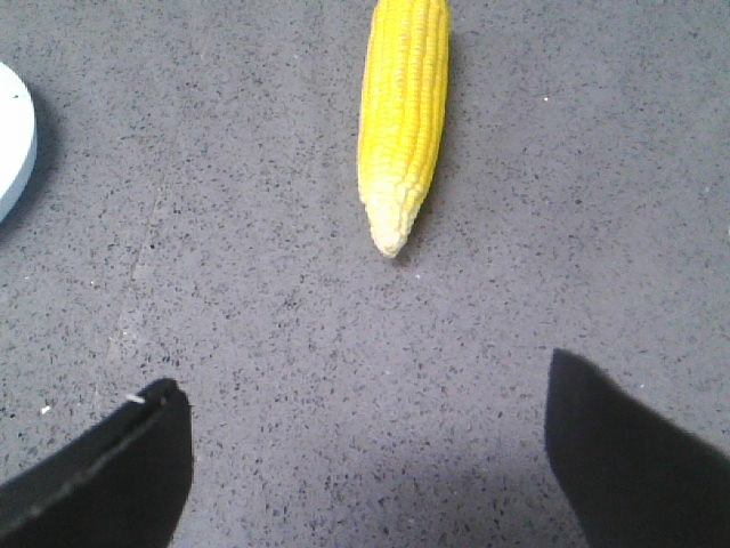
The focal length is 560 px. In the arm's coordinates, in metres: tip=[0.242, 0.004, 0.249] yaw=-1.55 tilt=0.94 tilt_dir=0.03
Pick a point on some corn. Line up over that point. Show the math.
Corn: pixel (404, 112)
Spot straight below the gripper: (386, 524)
Error right in the image ~ 0.018 m
Error up in the image ~ 0.188 m
Image right, in the arm's axes = (cos(yaw), sin(yaw)) = (cos(-1.55), sin(-1.55)) = (0.021, -1.000)
Image up, in the arm's axes = (-sin(yaw), cos(yaw)) = (1.000, 0.021)
Move = error right * image right + error up * image up = 0.018 * (0.021, -1.000) + 0.188 * (1.000, 0.021) = (0.188, -0.014) m
Target = tip + move = (0.242, 0.004) + (0.188, -0.014) = (0.430, -0.010) m
Length of the move = sqrt(0.188**2 + (-0.014)**2) = 0.189 m
Already lined up (within 0.02 m)? 0.189 >= 0.02, so no
